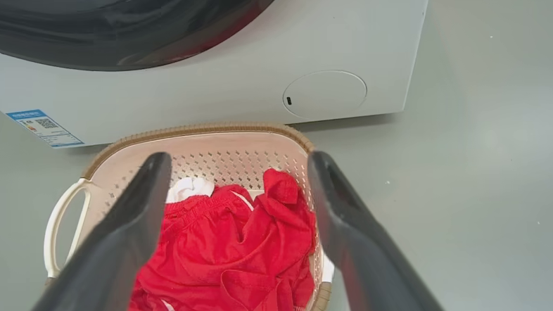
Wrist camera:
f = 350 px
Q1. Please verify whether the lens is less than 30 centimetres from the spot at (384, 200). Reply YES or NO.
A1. NO.

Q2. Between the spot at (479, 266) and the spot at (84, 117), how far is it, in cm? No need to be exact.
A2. I'd say 57 centimetres.

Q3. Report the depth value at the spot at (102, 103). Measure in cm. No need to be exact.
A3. About 48 centimetres.

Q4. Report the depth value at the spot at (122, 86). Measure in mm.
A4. Roughly 454 millimetres from the viewpoint.

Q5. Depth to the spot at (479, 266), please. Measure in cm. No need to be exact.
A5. Roughly 41 centimetres from the viewpoint.

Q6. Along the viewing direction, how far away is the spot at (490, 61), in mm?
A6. Somewhere near 557 millimetres.

